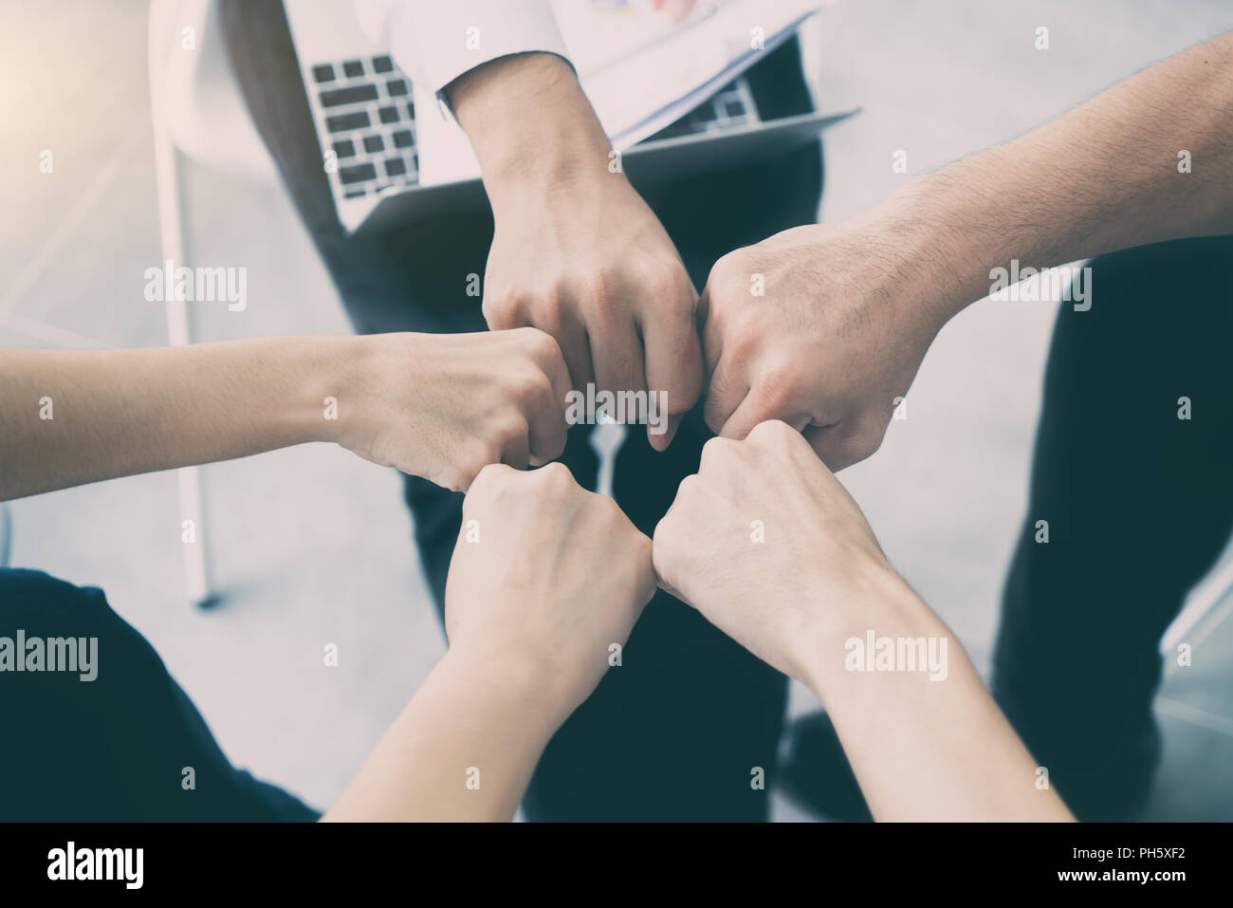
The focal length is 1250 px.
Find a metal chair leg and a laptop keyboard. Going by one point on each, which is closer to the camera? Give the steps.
Metal chair leg: pixel (180, 337), depth ≈ 98.5 cm
Laptop keyboard: pixel (390, 121), depth ≈ 73.8 cm
Depths: 73.8 < 98.5
Closer to the camera: laptop keyboard
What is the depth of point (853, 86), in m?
1.29
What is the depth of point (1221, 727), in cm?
100.3
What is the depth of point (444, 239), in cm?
74.0
